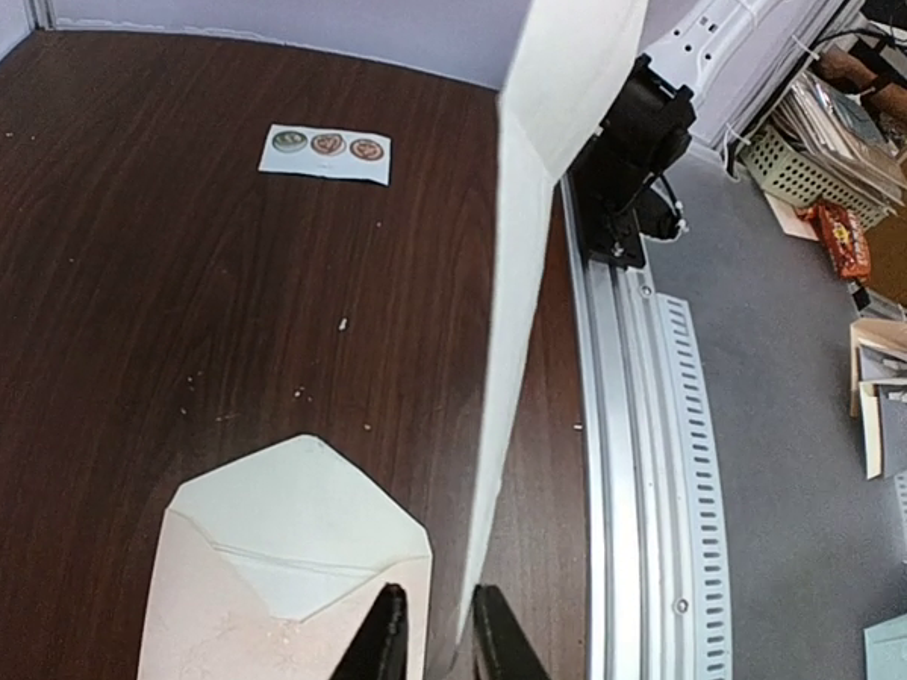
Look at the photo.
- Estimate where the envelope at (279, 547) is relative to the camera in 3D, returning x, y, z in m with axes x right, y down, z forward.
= [-0.090, 0.118, 0.268]
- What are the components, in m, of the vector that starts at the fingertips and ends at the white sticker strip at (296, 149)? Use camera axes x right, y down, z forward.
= [-0.127, -0.226, 0.332]
